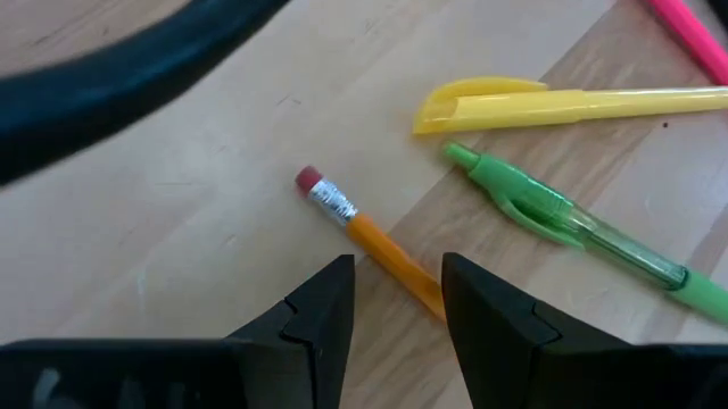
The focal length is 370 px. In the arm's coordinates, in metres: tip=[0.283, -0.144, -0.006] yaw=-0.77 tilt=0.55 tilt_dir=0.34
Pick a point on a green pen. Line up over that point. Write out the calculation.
Green pen: pixel (570, 222)
Spot straight below the gripper: (398, 272)
Offset right in the picture ≈ 0.059 m
Offset up in the picture ≈ 0.015 m
Picture right, in the arm's axes = (cos(yaw), sin(yaw)) = (cos(-0.77), sin(-0.77)) = (0.718, -0.696)
Picture up, in the arm's axes = (-sin(yaw), cos(yaw)) = (0.696, 0.718)
Move = offset right · picture right + offset up · picture up = 0.059 · (0.718, -0.696) + 0.015 · (0.696, 0.718) = (0.053, -0.030) m
New position = tip + move = (0.283, -0.144) + (0.053, -0.030) = (0.336, -0.174) m
Length of the move = √(0.053² + (-0.030)²) = 0.061 m
Lined up already (within 0.02 m)? 0.061 ≥ 0.02, so no
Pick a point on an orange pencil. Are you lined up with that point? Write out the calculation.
Orange pencil: pixel (370, 238)
Spot straight below the gripper: (398, 272)
Offset right in the picture ≈ -0.008 m
Offset up in the picture ≈ 0.010 m
Picture right, in the arm's axes = (cos(yaw), sin(yaw)) = (cos(-0.77), sin(-0.77)) = (0.718, -0.696)
Picture up, in the arm's axes = (-sin(yaw), cos(yaw)) = (0.696, 0.718)
Move = offset right · picture right + offset up · picture up = -0.008 · (0.718, -0.696) + 0.010 · (0.696, 0.718) = (0.001, 0.013) m
New position = tip + move = (0.283, -0.144) + (0.001, 0.013) = (0.284, -0.131) m
Length of the move = √(0.001² + 0.013²) = 0.013 m
Lined up (within 0.02 m)? 0.013 < 0.02, so yes
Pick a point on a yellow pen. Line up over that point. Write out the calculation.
Yellow pen: pixel (570, 107)
Spot straight below the gripper: (398, 272)
Offset right in the picture ≈ 0.061 m
Offset up in the picture ≈ 0.055 m
Picture right, in the arm's axes = (cos(yaw), sin(yaw)) = (cos(-0.77), sin(-0.77)) = (0.718, -0.696)
Picture up, in the arm's axes = (-sin(yaw), cos(yaw)) = (0.696, 0.718)
Move = offset right · picture right + offset up · picture up = 0.061 · (0.718, -0.696) + 0.055 · (0.696, 0.718) = (0.082, -0.003) m
New position = tip + move = (0.283, -0.144) + (0.082, -0.003) = (0.365, -0.147) m
Length of the move = √(0.082² + (-0.003)²) = 0.082 m
Lined up already (within 0.02 m)? 0.082 ≥ 0.02, so no
